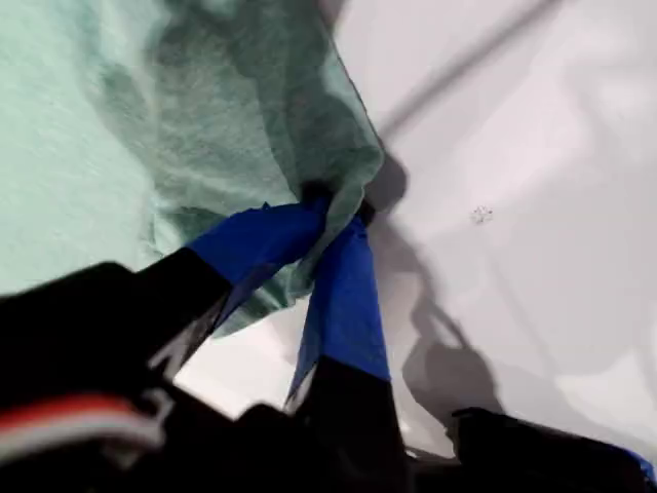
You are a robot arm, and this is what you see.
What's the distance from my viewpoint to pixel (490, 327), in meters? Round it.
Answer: 0.19 meters
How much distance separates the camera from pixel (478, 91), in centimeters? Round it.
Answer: 14 centimeters
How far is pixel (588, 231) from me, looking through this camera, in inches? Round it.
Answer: 6 inches
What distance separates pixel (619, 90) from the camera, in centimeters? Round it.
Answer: 13 centimeters
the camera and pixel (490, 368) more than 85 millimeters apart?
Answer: Yes
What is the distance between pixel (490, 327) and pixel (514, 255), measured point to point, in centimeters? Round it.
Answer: 4 centimeters
